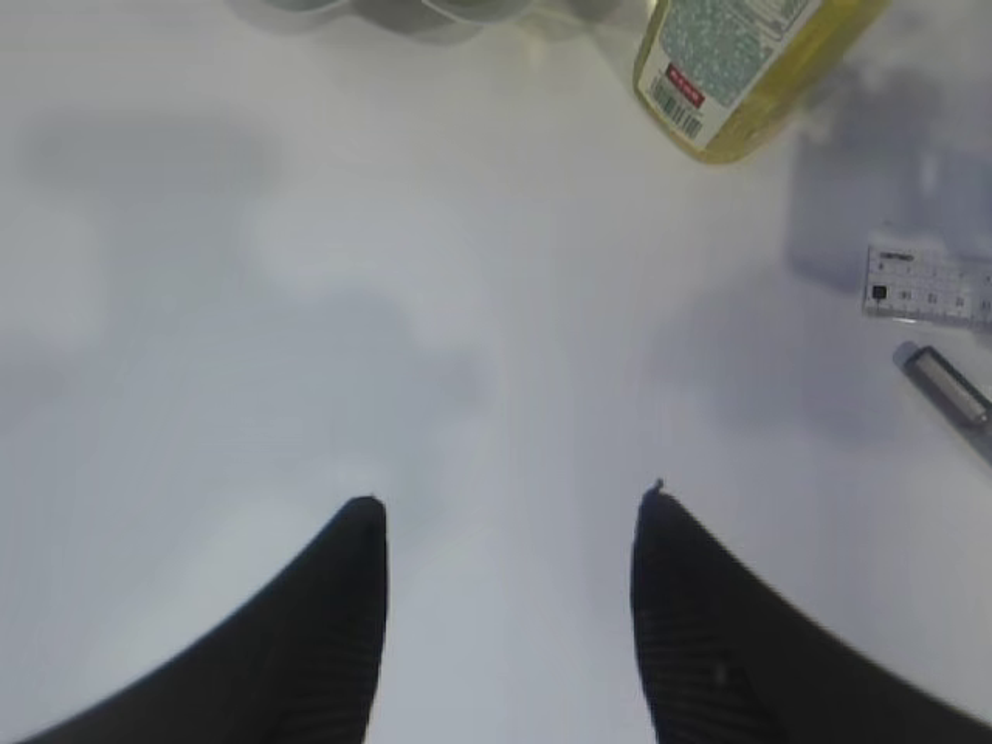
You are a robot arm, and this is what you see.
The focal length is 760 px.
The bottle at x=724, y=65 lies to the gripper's right.
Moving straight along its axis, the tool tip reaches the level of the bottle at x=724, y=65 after 6.4 inches.
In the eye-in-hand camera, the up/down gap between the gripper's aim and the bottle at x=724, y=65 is 2.7 inches up.
